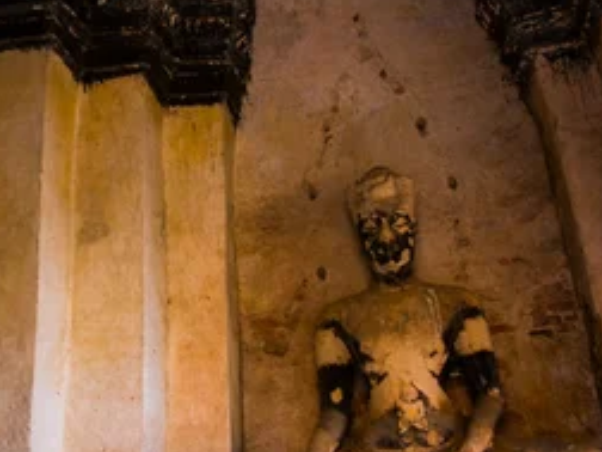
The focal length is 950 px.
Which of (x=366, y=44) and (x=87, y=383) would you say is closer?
(x=87, y=383)

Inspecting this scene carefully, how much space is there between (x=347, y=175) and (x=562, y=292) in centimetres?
126

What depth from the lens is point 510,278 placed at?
484 centimetres

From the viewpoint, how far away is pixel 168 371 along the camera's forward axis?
431cm

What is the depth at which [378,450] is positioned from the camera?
414 centimetres

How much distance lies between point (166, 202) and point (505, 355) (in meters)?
1.79

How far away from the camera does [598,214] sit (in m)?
4.46

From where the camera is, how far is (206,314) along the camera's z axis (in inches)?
174

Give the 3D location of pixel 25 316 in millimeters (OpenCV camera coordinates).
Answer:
(-1109, 366, 3742)

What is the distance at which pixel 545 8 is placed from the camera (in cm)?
482

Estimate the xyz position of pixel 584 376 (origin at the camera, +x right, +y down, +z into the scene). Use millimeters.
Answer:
(1292, 687, 4553)

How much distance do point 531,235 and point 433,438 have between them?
1.29m

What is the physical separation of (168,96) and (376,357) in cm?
170

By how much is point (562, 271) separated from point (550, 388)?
587mm

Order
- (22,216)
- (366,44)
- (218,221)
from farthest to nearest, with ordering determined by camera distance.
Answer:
(366,44)
(218,221)
(22,216)

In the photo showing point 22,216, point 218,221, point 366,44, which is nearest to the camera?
point 22,216

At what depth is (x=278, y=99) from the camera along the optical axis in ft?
17.9

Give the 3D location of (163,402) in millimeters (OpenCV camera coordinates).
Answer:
(-613, 783, 4207)

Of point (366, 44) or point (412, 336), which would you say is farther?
point (366, 44)

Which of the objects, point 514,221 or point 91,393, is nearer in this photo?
point 91,393

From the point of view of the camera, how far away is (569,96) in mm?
4731

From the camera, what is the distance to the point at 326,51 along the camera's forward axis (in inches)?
218

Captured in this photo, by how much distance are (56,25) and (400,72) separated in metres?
2.03
